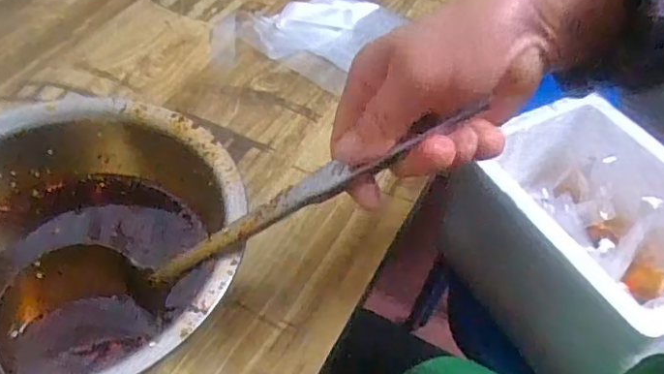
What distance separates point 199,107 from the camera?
1.774 feet

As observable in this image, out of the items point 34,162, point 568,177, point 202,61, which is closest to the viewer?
point 34,162

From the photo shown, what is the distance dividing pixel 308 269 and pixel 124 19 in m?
0.37

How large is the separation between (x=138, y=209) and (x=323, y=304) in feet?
0.52

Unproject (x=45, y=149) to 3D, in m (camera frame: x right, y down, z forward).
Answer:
(-0.204, -0.026, 0.406)

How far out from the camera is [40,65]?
22.18 inches

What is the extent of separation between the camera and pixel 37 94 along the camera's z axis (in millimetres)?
537

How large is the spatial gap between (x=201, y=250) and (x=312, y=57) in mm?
314

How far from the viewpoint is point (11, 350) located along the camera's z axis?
32.4 centimetres

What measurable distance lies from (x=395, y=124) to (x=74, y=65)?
1.341 feet

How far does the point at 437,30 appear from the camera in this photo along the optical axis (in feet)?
0.89

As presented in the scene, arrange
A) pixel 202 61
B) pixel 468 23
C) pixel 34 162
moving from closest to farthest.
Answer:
pixel 468 23 → pixel 34 162 → pixel 202 61

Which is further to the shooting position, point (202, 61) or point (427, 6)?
point (427, 6)

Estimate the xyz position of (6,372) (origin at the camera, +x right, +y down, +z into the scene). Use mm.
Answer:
(-184, 105, 320)

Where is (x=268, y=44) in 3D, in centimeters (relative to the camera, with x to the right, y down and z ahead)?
(-6.5, -14.5, 59.8)

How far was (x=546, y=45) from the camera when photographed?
0.29 m

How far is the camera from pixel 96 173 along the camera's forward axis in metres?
0.43

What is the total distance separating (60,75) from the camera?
55.5cm

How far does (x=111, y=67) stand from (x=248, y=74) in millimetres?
137

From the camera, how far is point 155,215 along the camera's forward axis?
0.44 metres

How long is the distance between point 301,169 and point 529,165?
15.14 inches

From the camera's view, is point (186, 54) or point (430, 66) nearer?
point (430, 66)

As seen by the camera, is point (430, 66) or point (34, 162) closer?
point (430, 66)
